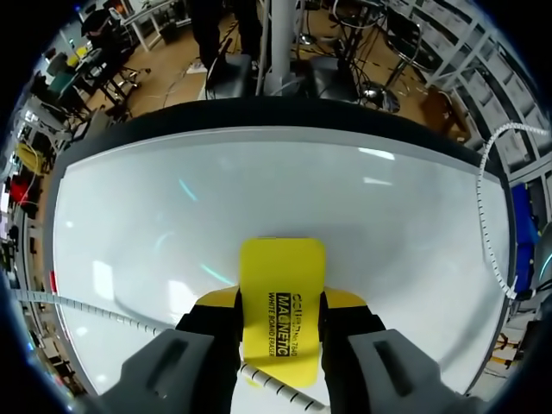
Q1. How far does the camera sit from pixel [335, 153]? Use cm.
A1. 14.2 cm

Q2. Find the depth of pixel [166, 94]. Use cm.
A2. 107.5 cm

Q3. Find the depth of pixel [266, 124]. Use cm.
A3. 14.6 cm

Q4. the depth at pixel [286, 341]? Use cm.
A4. 8.3 cm

